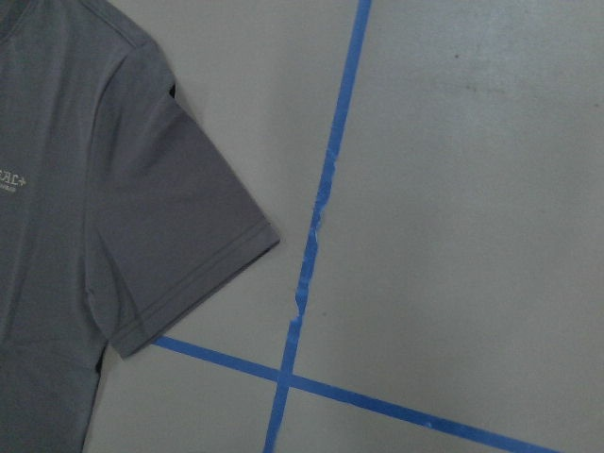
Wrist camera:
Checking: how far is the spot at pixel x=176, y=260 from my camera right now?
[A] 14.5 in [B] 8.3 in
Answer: A
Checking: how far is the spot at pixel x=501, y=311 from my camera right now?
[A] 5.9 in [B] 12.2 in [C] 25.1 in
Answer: B
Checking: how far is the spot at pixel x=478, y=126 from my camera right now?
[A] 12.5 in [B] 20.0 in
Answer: A
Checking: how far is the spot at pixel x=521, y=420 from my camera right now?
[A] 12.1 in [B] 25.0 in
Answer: A
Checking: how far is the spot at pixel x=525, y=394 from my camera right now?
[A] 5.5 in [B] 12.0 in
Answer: B
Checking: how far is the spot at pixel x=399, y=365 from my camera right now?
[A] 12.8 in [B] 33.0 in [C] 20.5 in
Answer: A
